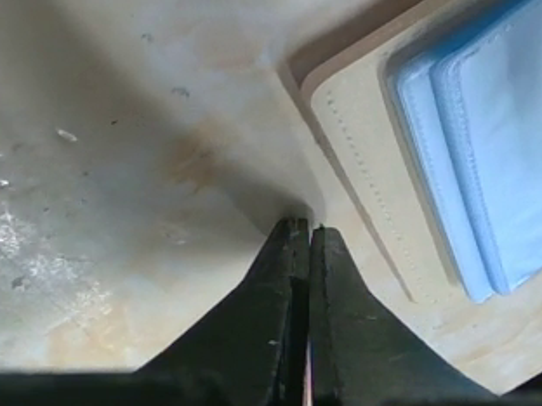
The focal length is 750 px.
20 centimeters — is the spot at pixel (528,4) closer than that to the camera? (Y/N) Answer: Y.
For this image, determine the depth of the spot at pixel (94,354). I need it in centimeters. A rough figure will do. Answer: 16 centimeters.
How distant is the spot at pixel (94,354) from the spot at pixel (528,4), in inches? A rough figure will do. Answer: 4 inches.
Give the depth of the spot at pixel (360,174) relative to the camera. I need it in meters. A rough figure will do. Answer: 0.14 meters.
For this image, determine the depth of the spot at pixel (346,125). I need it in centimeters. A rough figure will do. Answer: 13 centimeters.
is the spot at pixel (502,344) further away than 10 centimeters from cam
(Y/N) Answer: Y.
